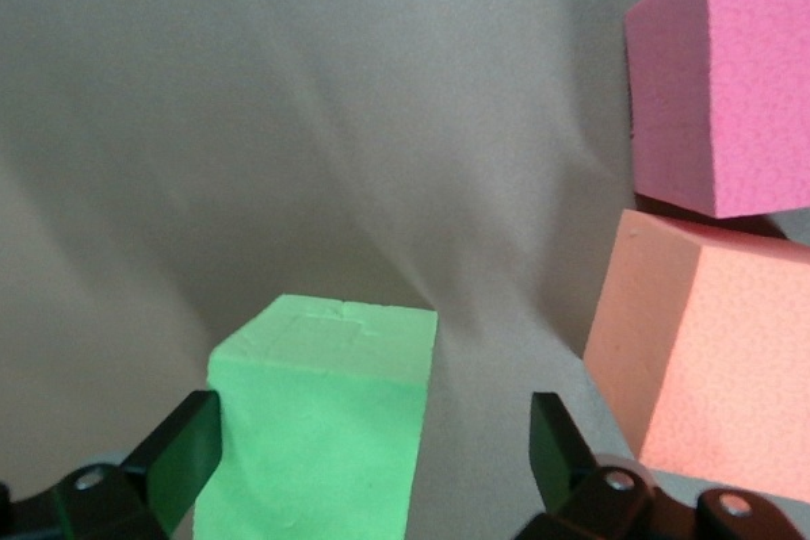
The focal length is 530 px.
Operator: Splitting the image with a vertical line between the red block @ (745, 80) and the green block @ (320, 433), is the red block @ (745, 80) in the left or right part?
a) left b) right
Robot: b
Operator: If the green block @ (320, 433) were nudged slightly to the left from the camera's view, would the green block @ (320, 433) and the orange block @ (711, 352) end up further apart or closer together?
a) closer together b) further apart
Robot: b
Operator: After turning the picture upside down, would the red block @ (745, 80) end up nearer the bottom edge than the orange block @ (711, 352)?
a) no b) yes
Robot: b
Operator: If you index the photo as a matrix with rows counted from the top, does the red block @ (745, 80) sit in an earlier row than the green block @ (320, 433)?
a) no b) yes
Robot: b
